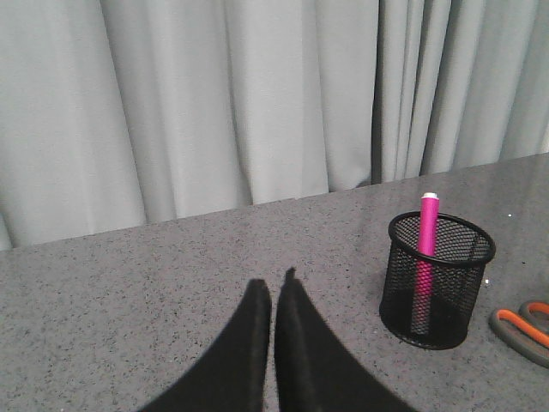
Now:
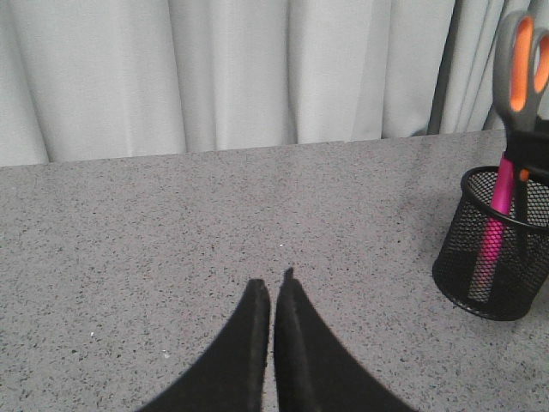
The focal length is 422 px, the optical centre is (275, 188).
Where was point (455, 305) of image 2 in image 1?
[400, 341]
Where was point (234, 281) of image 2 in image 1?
[197, 343]
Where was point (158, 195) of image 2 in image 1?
[121, 268]
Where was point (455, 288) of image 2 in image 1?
[398, 324]
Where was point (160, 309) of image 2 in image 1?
[127, 378]
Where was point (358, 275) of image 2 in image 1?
hidden
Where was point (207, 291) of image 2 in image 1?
[171, 356]
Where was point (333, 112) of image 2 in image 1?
[281, 173]
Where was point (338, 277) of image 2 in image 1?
hidden
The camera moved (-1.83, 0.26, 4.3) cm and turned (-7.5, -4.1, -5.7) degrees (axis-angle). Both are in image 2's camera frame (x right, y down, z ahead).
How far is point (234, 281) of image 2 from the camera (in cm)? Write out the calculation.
Same point in image 1: (197, 343)
Lens distortion: small
Corrected for the turn = (197, 343) rotated by (7.5, 4.1, 5.7) degrees = (219, 275)
Shift in x = 219 - 234 = -15 px
Pixels from centre = 219 - 275 = -56 px
Depth = (focal length * move right - pixels from centre * move ahead) / shift = (422 * (-1.83) - (-56) * 4.3) / (-15) = (-772.26 - (-240.8)) / (-15) = -531.46 / (-15) = 35.4 cm
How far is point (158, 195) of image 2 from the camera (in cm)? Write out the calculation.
Same point in image 1: (121, 268)
Lens distortion: small
Corrected for the turn = (121, 268) rotated by (7.5, 4.1, 5.7) degrees = (152, 197)
Shift in x = 152 - 158 = -6 px, too small to triangulate
Depth by eye ≈ 46.0 cm
